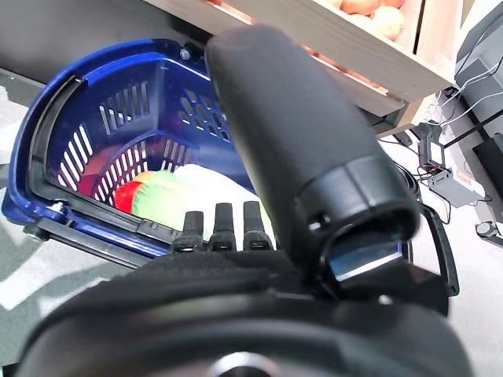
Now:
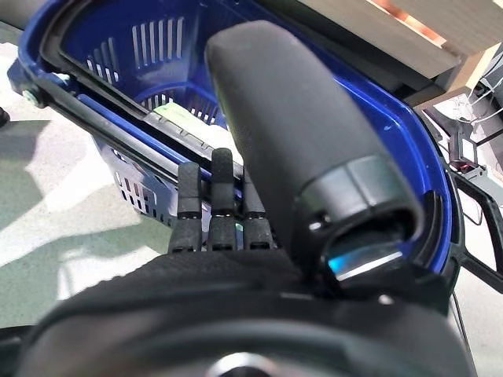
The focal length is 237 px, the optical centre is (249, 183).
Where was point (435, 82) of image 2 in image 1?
[385, 119]
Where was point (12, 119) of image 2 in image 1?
out of view
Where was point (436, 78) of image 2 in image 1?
[386, 116]
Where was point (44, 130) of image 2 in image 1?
hidden
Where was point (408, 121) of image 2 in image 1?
hidden
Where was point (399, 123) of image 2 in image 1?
hidden
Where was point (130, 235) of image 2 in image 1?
[119, 268]
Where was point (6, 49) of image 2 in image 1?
out of view
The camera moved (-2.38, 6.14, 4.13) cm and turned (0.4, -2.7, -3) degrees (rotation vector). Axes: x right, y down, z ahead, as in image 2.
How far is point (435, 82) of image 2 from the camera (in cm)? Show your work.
Match in image 1: (385, 119)
Lens distortion: small
Without the rotation = (385, 119) rotated by (-0.4, 2.7, 3) degrees = (403, 127)
Shift in y = 127 - 82 = 45 px
Pixels from centre = 127 - 183 = -56 px
Depth = (focal length · move down - pixels from centre · move ahead) / shift = (237 · 6.14 - (-56) · 4.13) / 45 = (1455.18 - (-231.28)) / 45 = 1686.46 / 45 = 37.5 cm
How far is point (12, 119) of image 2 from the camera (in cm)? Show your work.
Match in image 1: out of view, so can't triangulate
Depth ≈ 45.6 cm
